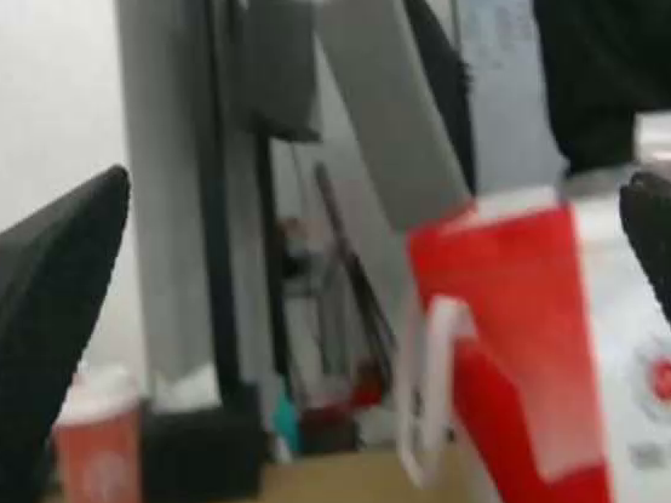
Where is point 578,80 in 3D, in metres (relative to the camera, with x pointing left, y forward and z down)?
(-0.453, 1.085, -0.240)

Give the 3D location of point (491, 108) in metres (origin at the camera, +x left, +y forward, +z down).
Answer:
(-0.753, 2.823, -0.522)

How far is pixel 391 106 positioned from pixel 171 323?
1.07 meters

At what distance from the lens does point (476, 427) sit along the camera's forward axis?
18.33 inches

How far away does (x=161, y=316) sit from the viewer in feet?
3.21

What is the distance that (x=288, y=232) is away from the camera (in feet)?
9.73

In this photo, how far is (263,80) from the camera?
1018mm

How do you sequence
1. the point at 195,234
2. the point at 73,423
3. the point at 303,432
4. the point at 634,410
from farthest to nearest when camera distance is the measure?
the point at 303,432, the point at 195,234, the point at 73,423, the point at 634,410

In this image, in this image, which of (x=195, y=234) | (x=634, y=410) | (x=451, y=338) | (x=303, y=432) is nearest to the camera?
(x=634, y=410)

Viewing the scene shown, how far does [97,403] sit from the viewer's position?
56.9 cm

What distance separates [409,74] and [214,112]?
2.843 ft

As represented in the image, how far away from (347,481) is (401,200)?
4.423 ft

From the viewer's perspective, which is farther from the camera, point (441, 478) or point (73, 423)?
point (441, 478)

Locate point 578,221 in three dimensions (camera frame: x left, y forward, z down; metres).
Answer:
(-0.164, 0.399, -0.016)

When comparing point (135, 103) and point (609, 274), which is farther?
point (135, 103)

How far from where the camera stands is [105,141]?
89.2 cm

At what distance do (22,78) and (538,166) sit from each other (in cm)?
245.6

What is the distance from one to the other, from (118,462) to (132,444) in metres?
0.02

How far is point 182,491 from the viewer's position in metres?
0.82

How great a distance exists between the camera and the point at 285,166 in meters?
3.11

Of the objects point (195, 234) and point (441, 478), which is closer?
point (441, 478)

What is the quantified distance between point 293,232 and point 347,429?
161.0 cm

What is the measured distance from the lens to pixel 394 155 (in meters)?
2.01
